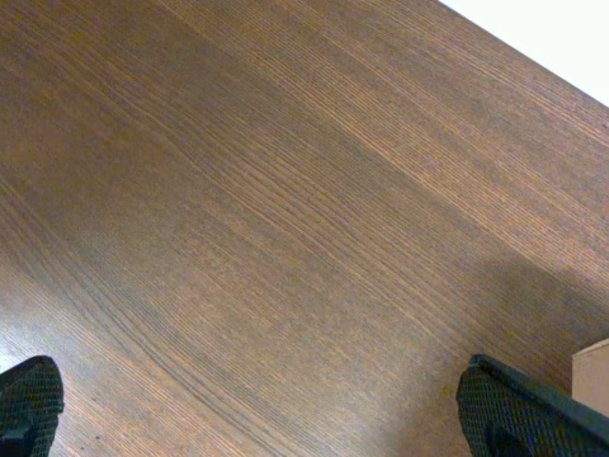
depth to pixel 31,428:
78 mm
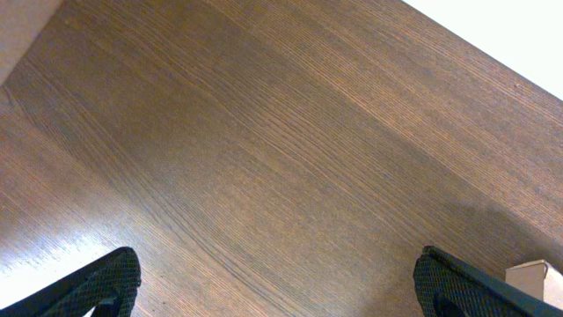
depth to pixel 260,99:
377 mm
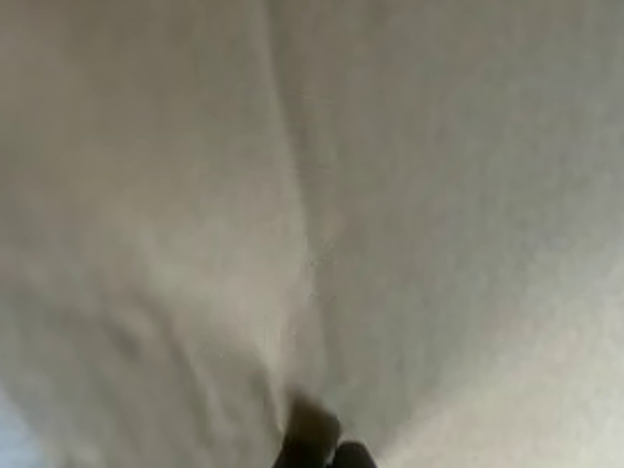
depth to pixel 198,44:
166 mm
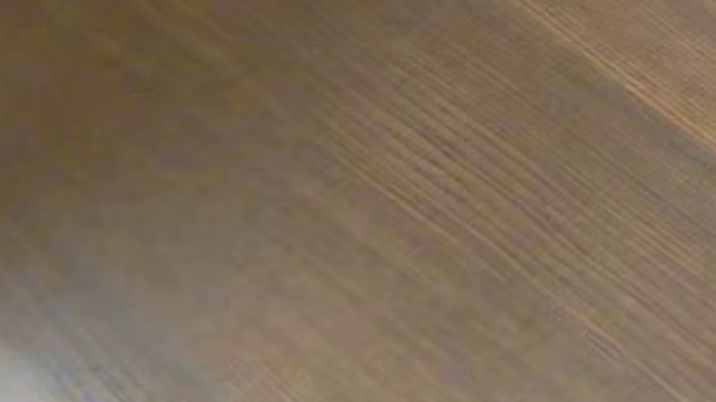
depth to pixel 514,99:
377 mm
